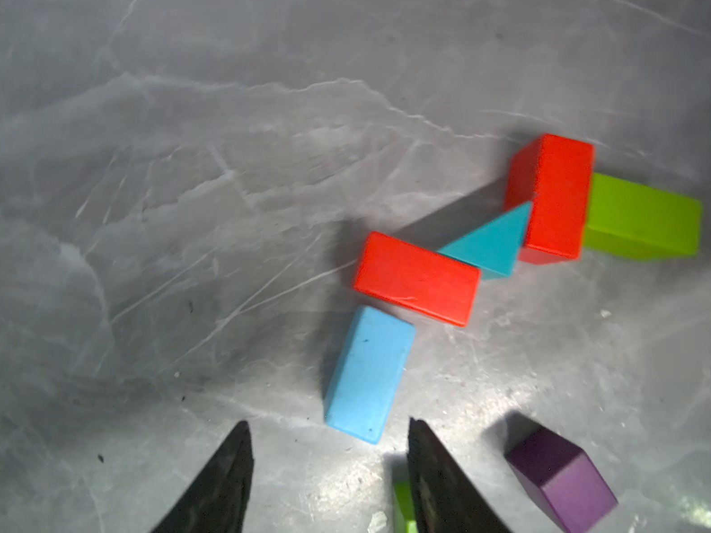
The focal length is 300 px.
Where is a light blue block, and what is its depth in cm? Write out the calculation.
Position in the image: (369, 371)
Endpoints: (337, 363), (398, 384)
Size in pixels = sqrt((398 - 337)**2 + (384 - 363)**2) = 65 px
True size ~ 3.1 cm
Distance = focal length * true size / size in pixels = 300 * 3.1 / 65 = 14.3 cm
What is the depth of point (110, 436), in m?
0.168
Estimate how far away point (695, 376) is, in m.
0.181
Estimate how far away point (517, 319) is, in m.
0.181
